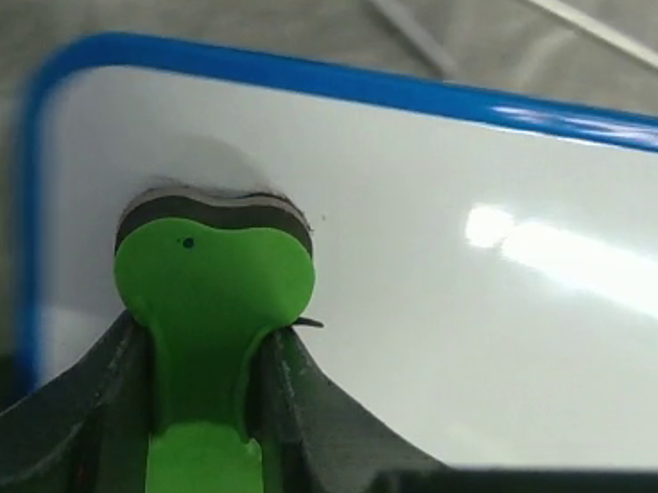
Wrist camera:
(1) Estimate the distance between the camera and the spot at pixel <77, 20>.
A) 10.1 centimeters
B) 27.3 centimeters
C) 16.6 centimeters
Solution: C
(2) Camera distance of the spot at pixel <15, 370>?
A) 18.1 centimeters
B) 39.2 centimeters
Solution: A
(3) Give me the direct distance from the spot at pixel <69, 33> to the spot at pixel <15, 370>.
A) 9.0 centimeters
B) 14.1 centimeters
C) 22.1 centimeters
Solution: A
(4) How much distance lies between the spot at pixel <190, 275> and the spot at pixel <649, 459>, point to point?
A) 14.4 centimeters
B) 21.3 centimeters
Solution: A
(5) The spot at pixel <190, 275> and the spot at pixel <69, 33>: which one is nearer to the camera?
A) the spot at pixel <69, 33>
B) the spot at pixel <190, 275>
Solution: B
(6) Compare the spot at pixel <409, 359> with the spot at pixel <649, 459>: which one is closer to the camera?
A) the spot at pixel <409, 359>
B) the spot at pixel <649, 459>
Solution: A
